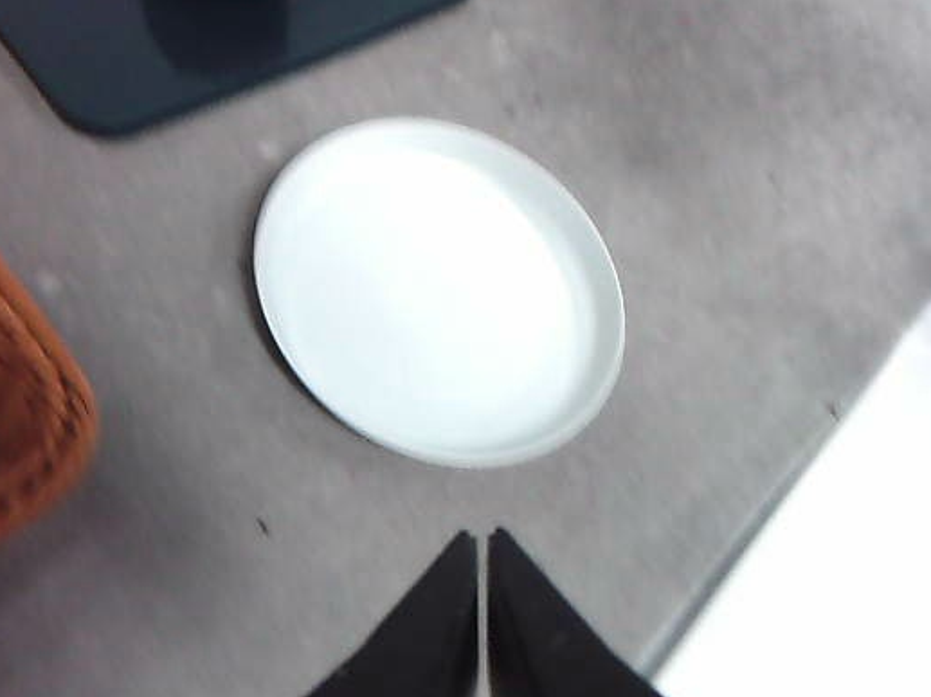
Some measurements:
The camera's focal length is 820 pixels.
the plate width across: 194 millimetres
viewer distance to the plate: 413 millimetres
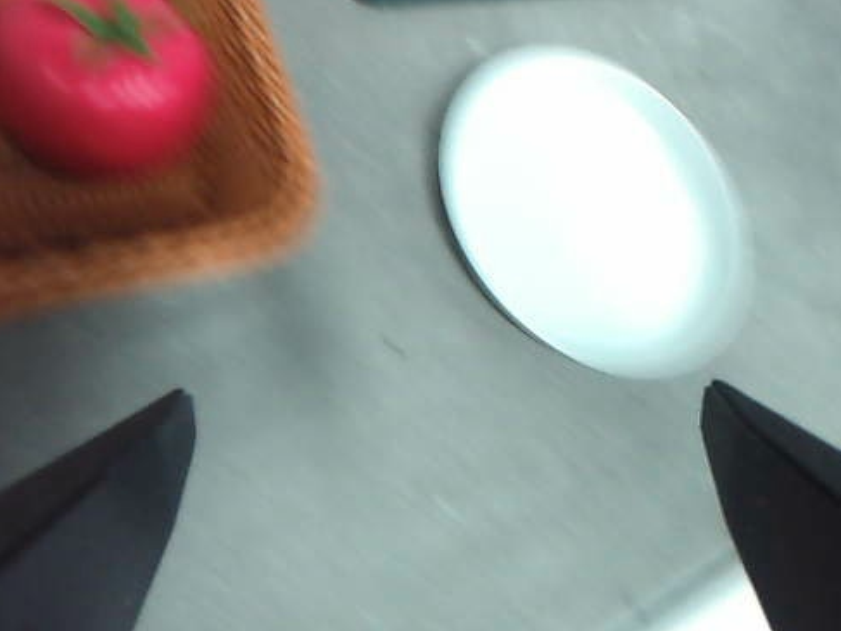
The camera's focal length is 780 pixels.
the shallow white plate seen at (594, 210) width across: 209 millimetres
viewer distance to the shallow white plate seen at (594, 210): 446 millimetres
